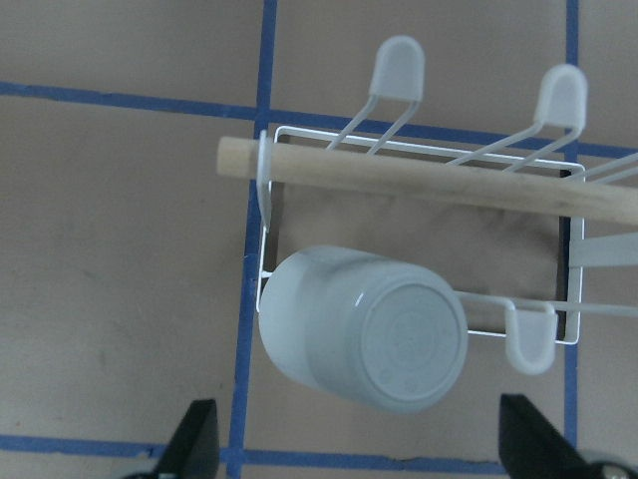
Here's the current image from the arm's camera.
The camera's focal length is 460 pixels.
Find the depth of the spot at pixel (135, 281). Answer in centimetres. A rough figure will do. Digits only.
31
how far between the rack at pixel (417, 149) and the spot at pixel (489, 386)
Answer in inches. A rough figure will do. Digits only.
7
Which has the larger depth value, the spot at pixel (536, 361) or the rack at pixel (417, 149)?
rack at pixel (417, 149)
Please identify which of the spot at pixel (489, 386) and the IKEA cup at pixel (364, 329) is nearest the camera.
IKEA cup at pixel (364, 329)
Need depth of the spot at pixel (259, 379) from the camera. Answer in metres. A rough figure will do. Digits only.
0.31
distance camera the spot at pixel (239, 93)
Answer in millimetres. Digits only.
330
